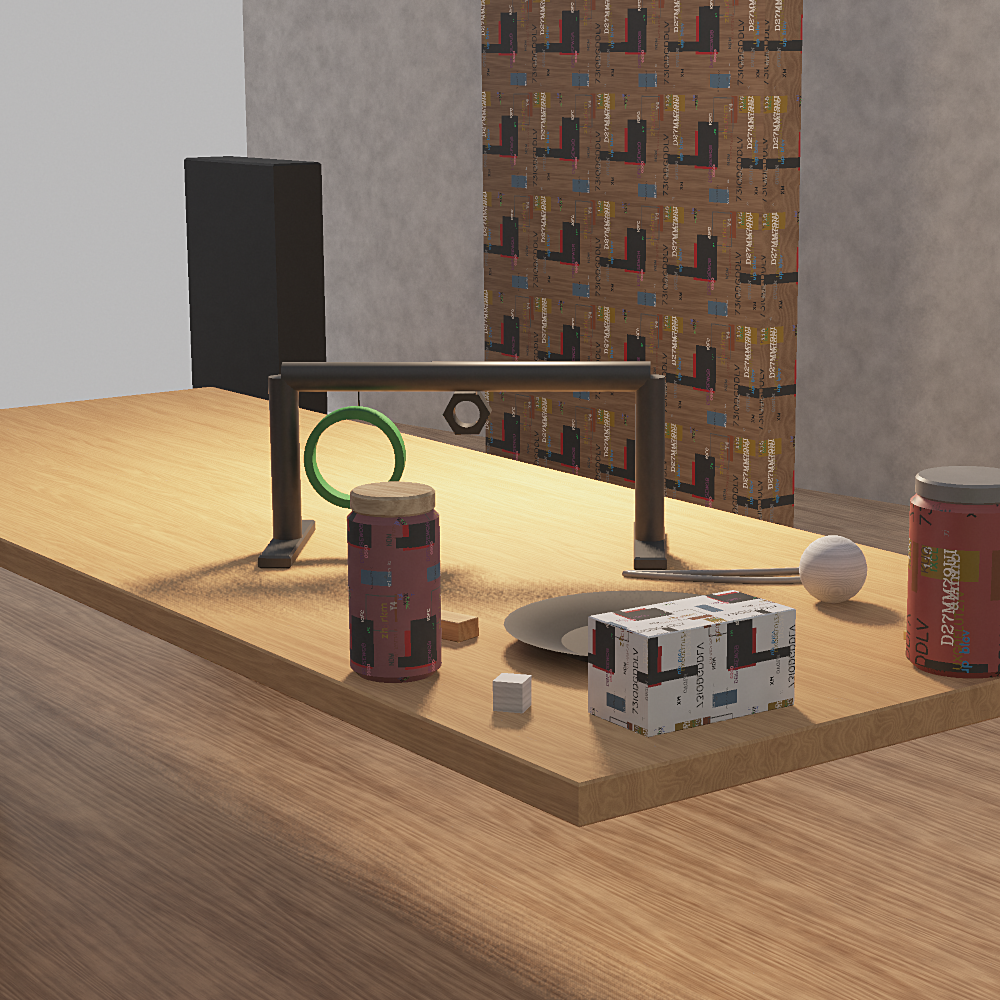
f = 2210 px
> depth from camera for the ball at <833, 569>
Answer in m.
~1.8 metres
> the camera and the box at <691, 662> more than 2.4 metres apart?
No
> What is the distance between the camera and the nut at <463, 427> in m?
~2.0 metres
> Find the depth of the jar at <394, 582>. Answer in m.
~1.6 metres
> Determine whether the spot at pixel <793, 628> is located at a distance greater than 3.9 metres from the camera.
No
